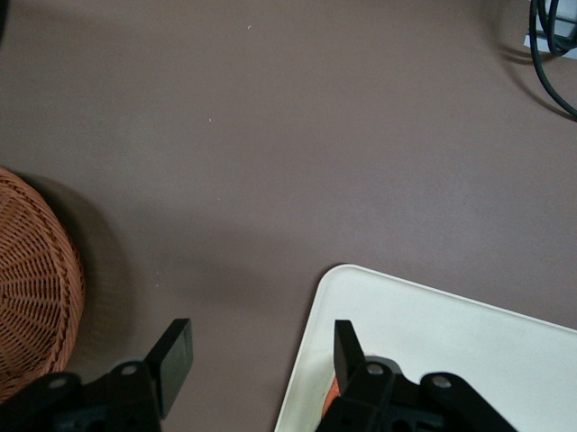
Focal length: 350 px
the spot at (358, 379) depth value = 107 mm
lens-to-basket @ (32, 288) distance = 386 mm
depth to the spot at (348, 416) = 85 mm
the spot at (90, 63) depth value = 399 mm
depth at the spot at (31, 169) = 402 mm
